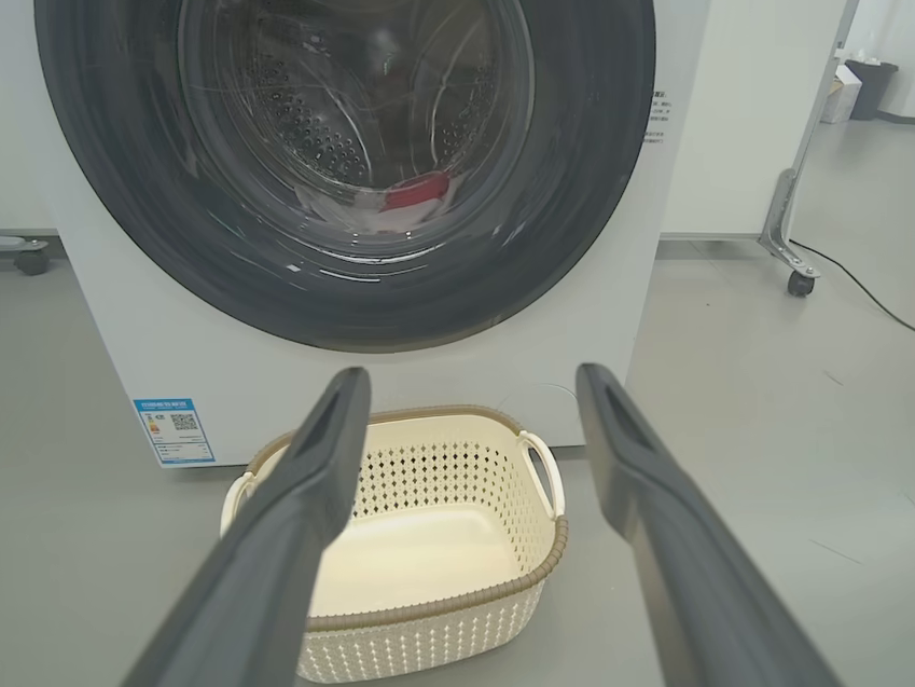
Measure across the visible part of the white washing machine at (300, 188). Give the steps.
Physical size: about 56.2 cm
Endpoints: (42, 188), (666, 188)
Apparent size = 666 - 42 = 624 px
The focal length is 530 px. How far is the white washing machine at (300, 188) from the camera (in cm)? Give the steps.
Depth = focal length * physical size / apparent size = 530 * 56.2 / 624 = 47.7 cm
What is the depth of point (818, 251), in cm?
136.8
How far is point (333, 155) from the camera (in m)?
0.532
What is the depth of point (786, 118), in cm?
110.2
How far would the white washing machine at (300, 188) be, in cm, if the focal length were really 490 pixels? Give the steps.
Depth = focal length * physical size / apparent size = 490 * 56.2 / 624 = 44.1 cm
